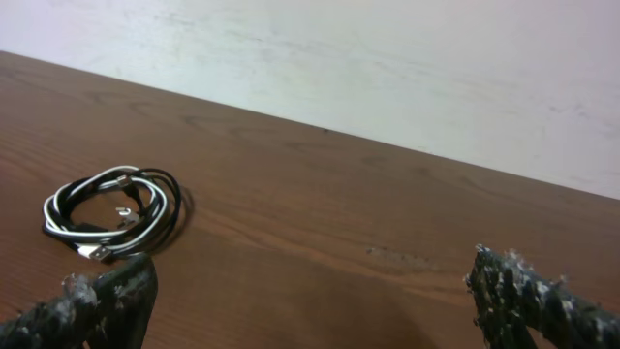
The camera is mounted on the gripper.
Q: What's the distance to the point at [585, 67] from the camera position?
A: 484 millimeters
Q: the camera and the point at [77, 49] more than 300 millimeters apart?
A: yes
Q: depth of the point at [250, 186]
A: 424 millimeters
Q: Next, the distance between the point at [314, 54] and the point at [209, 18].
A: 206 millimeters
